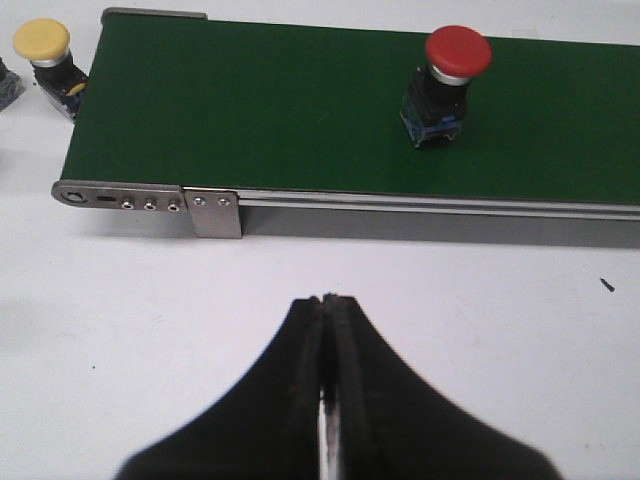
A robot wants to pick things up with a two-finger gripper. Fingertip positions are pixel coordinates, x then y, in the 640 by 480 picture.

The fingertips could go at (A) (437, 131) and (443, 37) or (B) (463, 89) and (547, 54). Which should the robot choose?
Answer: A

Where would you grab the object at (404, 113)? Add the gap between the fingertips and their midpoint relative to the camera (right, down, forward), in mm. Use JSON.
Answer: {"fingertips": [[402, 90], [487, 77]], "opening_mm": 58, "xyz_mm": [78, -84, 310]}

